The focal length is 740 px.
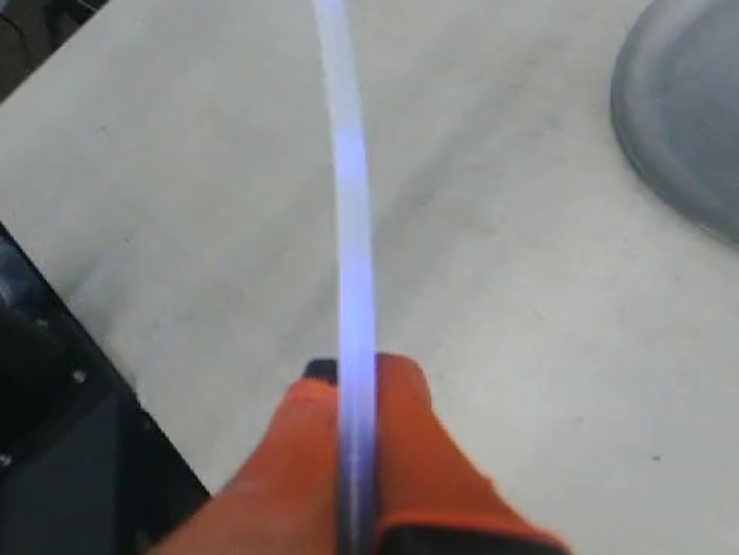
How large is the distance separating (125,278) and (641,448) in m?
0.408

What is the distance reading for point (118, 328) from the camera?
1.874ft

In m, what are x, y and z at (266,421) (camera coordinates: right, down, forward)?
(-0.064, 0.088, 0.467)

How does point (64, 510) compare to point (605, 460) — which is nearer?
point (605, 460)

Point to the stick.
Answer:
[344,174]

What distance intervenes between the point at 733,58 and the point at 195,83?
0.466 meters

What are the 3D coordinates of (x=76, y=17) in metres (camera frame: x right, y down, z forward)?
(-0.544, -0.482, 1.348)

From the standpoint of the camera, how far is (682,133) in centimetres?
43.2

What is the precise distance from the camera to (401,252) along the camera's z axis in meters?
0.485

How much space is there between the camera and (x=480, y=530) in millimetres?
73

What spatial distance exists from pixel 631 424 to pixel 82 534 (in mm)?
322

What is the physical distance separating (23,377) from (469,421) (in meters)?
0.291

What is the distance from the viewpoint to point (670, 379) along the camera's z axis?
1.219 ft

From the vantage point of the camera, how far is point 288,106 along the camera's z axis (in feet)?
2.022

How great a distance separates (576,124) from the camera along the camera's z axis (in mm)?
474

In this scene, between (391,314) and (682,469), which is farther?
(391,314)

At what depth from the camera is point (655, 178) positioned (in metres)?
0.418

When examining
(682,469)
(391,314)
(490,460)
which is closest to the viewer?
(682,469)
